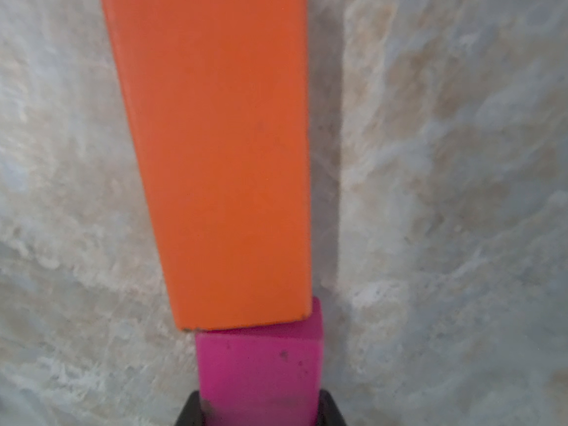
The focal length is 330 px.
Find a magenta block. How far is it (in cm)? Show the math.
Pixel: (258, 359)
Edge pixels: (204, 410), (318, 401)
Span in the image = sqrt((318 - 204)**2 + (410 - 401)**2) = 114 px
True span ~ 2.8 cm
Depth = focal length * true span / span in the image = 330 * 2.8 / 114 = 8.1 cm
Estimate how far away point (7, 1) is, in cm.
6.1
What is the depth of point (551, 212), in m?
0.088
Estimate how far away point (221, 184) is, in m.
0.061
